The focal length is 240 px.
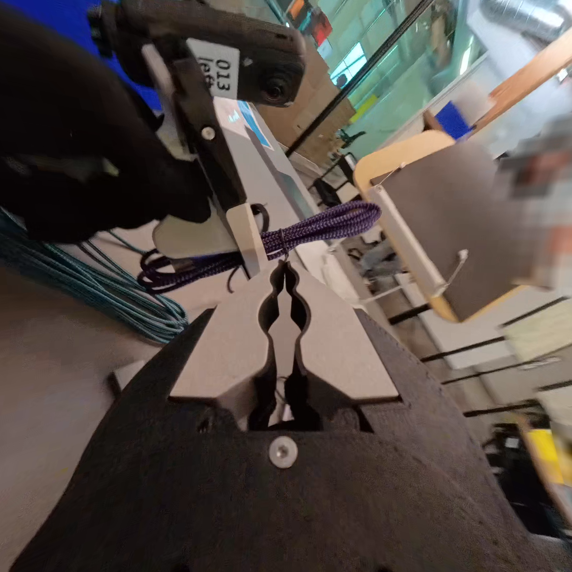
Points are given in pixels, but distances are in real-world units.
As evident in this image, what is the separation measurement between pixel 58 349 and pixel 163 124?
15.5cm

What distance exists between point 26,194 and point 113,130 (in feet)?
0.19

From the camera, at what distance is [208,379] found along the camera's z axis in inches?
2.67

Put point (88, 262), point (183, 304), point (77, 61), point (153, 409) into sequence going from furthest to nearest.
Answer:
point (183, 304) > point (88, 262) > point (77, 61) > point (153, 409)

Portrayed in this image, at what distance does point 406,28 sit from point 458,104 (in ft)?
1.74

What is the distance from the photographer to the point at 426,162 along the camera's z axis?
0.45m

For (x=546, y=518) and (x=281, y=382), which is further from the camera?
(x=546, y=518)

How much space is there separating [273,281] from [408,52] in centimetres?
618.4

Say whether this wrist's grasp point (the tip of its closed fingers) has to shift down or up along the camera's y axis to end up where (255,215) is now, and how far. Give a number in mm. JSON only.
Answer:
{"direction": "up", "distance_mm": 109}

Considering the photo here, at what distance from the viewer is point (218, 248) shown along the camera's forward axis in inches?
5.75

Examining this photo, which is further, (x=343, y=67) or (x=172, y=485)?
(x=343, y=67)

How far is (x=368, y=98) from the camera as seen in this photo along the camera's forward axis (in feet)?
15.03

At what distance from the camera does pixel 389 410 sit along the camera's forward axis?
0.06m

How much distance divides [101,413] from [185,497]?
6.16 inches

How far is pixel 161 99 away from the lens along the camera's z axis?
0.444ft

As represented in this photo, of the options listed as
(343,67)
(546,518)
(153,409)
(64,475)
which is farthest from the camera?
(343,67)

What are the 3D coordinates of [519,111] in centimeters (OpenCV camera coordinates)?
(278.5, -208.4, 286.7)

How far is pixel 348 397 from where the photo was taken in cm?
6.4

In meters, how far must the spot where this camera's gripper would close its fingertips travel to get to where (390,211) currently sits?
0.32

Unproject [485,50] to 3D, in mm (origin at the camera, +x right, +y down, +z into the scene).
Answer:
(2438, -2879, 2933)

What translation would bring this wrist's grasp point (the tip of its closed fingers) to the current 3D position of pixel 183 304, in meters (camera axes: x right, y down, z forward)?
(-0.101, 0.033, 0.084)

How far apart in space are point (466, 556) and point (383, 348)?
1.82 inches

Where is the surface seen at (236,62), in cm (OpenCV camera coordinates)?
(-3.2, -14.6, 15.6)

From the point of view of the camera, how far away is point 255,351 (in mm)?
76

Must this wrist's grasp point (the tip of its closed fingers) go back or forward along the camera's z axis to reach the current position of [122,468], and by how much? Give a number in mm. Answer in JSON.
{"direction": "back", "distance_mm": 102}

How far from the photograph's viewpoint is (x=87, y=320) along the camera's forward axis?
0.17m

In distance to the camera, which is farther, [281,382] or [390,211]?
[390,211]
